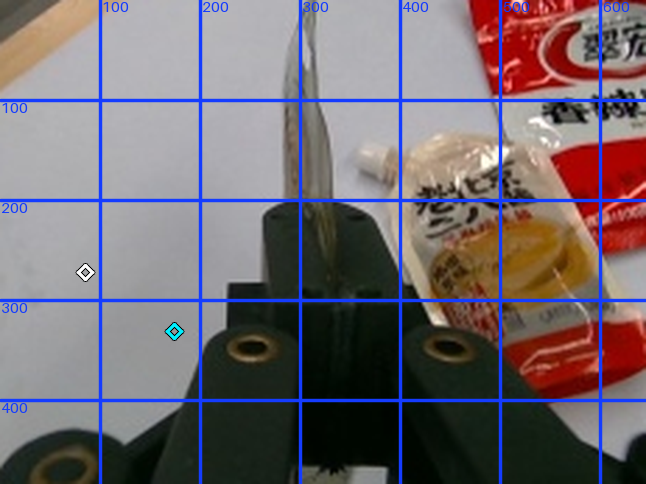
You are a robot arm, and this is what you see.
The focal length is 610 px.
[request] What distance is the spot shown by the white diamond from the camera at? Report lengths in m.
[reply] ~0.348 m
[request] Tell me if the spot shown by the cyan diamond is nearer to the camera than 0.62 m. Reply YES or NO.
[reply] YES
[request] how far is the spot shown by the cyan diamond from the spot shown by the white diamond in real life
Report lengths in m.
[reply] ~0.073 m
